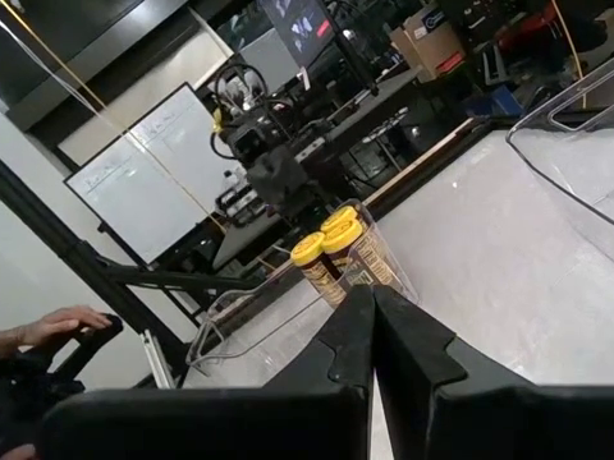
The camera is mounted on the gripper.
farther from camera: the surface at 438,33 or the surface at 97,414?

the surface at 438,33

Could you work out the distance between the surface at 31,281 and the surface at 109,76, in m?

about 1.6 m

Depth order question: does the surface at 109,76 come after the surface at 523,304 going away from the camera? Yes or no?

yes

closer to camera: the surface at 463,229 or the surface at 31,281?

the surface at 463,229

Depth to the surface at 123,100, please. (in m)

about 3.3 m

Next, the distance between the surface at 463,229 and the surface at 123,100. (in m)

about 3.4 m

